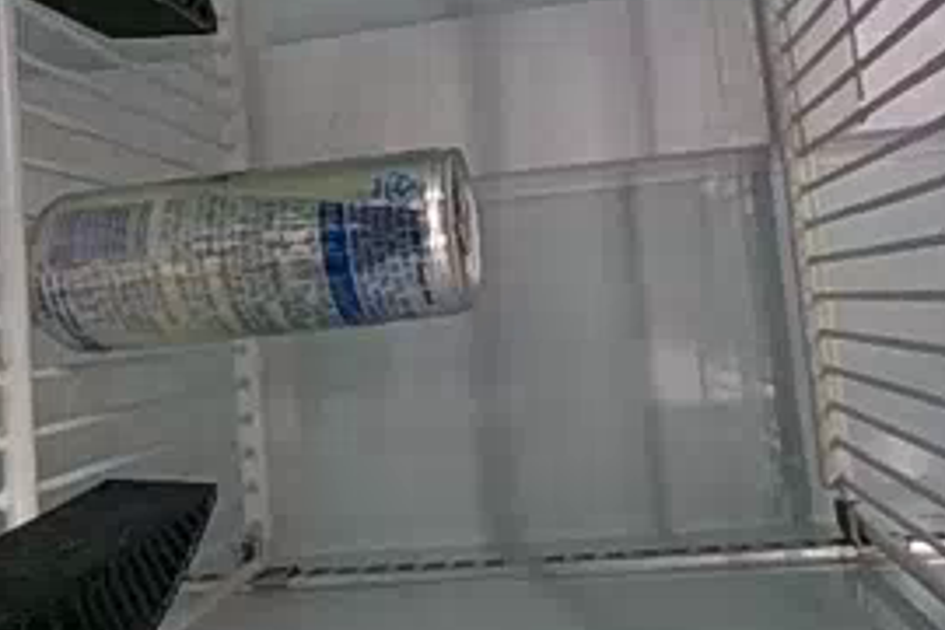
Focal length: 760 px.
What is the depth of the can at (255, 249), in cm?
22.7
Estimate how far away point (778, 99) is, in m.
0.365
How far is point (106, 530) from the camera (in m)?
0.143
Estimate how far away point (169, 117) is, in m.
0.365
